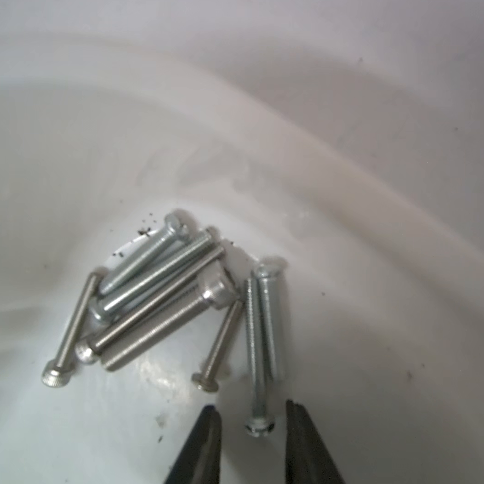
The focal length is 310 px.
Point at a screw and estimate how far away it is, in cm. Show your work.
Pixel: (215, 293)
Edge pixels: (116, 369), (229, 277)
Size in the image = √((229 − 116)² + (369 − 277)²) = 146 px
Actual size ≈ 4.7 cm
Depth = focal length × actual size / size in the image = 310 × 4.7 / 146 = 10.0 cm
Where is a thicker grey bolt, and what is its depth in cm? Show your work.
Pixel: (175, 231)
Edge pixels: (105, 276), (183, 223)
Size in the image = √((183 − 105)² + (276 − 223)²) = 94 px
Actual size ≈ 3.0 cm
Depth = focal length × actual size / size in the image = 310 × 3.0 / 94 = 9.9 cm
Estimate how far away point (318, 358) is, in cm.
9.7
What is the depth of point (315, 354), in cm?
9.7
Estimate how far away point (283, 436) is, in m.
0.098
